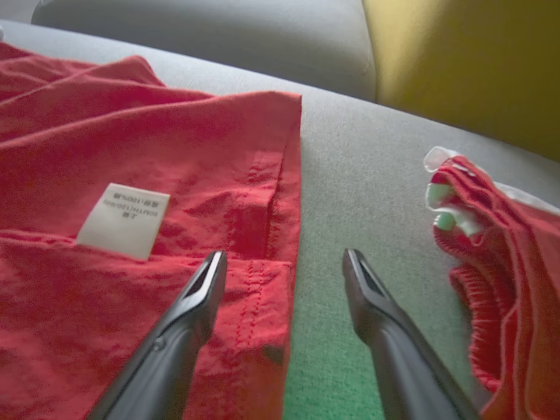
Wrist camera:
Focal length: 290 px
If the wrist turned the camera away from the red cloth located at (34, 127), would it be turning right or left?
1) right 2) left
1)
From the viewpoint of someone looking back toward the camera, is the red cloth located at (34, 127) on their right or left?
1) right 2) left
1)
